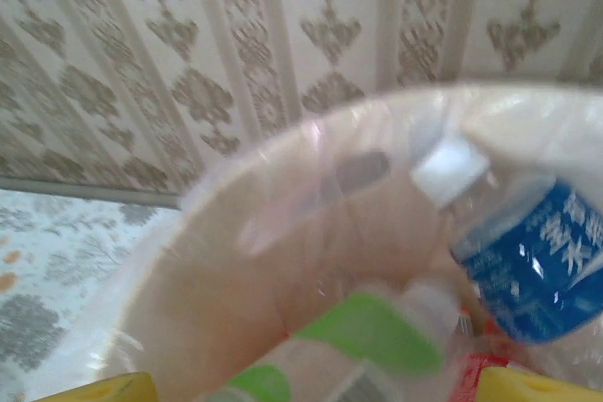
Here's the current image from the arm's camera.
Operator: gripper goes 50 mm forward, fingertips short of the bin @ (292, 133)? Return a boolean.
Robot: true
Operator: Versus the white cap @ (450, 172), is the bin @ (292, 133) further right or further left in the image?
Robot: left
Operator: To narrow the gap to the bin @ (292, 133), which vertical direction should the gripper move in the picture?
Robot: up
